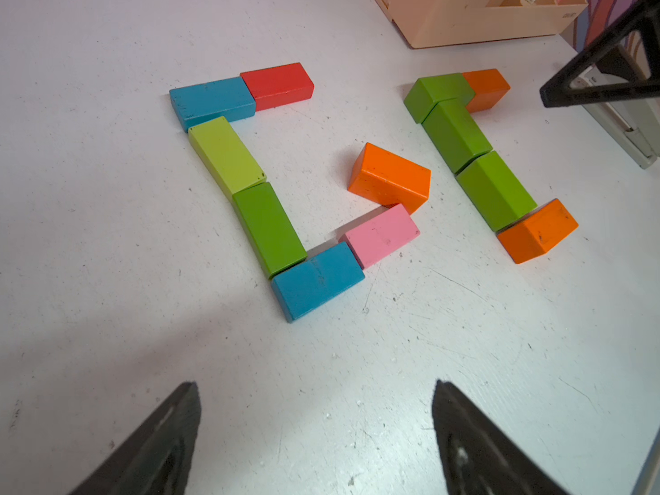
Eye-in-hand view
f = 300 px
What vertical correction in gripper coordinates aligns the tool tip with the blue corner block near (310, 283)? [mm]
down 32
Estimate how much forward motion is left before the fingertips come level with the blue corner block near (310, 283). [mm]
101
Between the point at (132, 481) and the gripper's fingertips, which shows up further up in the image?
The gripper's fingertips
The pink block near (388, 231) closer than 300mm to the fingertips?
Yes
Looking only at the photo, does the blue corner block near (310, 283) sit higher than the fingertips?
Yes
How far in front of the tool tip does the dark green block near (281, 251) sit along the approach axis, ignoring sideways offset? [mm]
113
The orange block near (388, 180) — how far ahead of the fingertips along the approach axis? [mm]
164
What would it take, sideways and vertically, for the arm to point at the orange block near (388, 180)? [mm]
right 59, up 14
